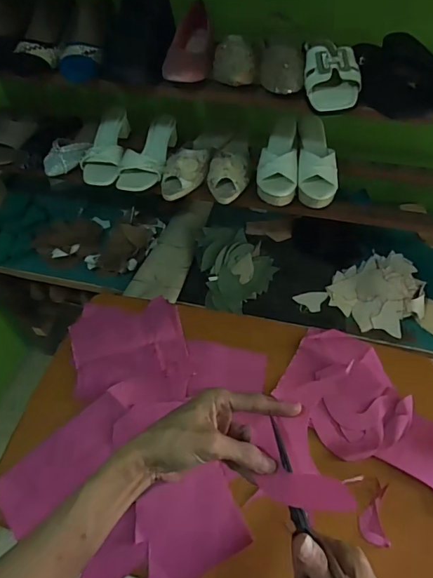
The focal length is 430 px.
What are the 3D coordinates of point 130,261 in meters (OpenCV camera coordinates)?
(-0.224, -0.071, 1.126)

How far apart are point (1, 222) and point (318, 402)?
0.998 metres

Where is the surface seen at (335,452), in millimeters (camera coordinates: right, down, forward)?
(202, 278, 736)

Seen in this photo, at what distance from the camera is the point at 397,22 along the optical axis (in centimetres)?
88.4

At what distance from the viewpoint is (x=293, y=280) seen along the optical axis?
1.144 metres

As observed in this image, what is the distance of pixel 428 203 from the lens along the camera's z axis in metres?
1.207

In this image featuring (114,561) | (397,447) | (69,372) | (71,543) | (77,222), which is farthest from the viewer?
(77,222)

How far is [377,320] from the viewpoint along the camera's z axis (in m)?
0.999

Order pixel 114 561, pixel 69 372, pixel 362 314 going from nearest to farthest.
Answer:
pixel 114 561 → pixel 69 372 → pixel 362 314

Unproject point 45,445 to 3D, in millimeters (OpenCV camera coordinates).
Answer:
(-297, 273, 757)

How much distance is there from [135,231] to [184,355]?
1.331 feet

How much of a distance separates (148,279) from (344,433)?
1.811 ft

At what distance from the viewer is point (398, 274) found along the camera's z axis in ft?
3.220

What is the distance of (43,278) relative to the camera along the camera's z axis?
1247 millimetres

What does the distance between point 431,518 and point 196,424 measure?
0.497 meters

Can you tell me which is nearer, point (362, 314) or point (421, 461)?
point (421, 461)

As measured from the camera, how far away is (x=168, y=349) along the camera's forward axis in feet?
2.807

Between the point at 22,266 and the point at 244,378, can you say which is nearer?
the point at 244,378

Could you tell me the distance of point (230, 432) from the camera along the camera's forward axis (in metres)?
0.456

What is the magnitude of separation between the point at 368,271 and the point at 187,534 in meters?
0.683

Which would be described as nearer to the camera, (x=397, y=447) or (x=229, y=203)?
(x=397, y=447)

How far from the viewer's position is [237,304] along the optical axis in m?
1.028

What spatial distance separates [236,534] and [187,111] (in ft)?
3.249
